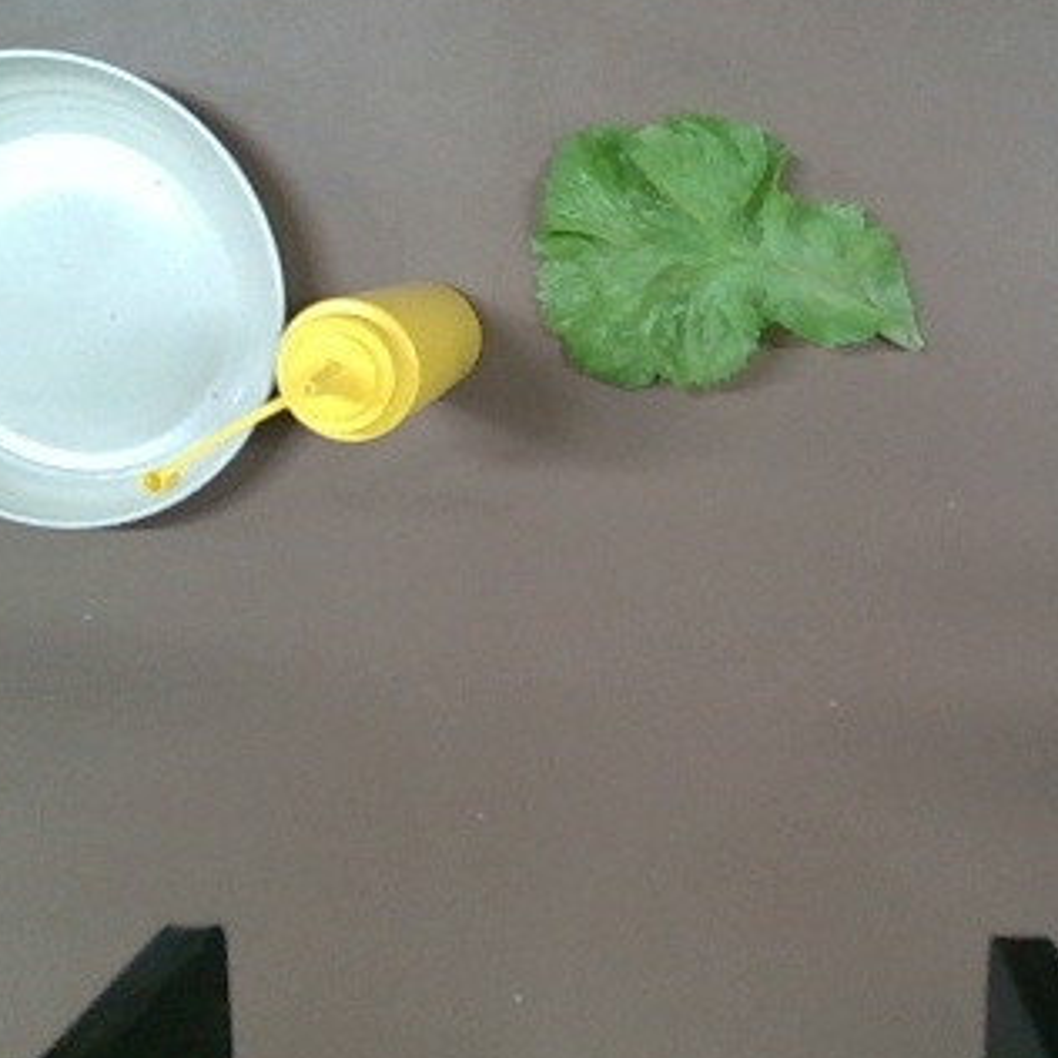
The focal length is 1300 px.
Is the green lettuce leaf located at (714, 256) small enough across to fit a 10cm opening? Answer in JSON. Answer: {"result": false}
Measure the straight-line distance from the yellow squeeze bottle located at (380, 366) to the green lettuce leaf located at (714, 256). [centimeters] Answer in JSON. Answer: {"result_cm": 17.5}
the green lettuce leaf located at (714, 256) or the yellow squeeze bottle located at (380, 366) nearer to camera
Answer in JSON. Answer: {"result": "yellow squeeze bottle"}
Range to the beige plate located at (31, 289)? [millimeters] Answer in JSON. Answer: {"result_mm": 555}
